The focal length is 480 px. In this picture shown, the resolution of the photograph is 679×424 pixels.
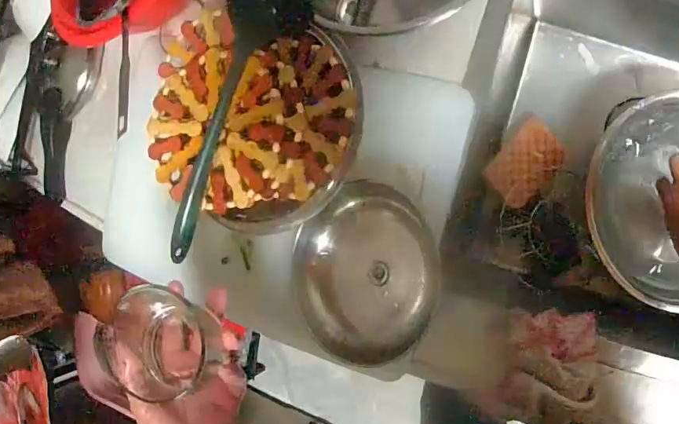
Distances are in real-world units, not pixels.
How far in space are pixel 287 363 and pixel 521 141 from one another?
1.018 meters

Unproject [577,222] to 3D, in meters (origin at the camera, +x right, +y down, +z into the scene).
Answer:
(0.319, 0.015, 0.595)

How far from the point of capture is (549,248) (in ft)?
1.962

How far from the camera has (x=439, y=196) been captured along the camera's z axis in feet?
1.542

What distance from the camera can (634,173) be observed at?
528mm

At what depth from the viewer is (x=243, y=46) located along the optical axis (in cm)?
45.8

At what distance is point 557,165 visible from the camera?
0.599 metres

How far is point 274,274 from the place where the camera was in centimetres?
53.3

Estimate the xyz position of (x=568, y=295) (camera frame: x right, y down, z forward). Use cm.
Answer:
(30.4, 11.6, 59.0)

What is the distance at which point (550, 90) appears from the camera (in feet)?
1.959

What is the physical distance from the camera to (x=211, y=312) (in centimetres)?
38.1

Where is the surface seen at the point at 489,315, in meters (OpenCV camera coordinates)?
(0.171, 0.120, 0.529)

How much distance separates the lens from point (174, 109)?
48.3 centimetres
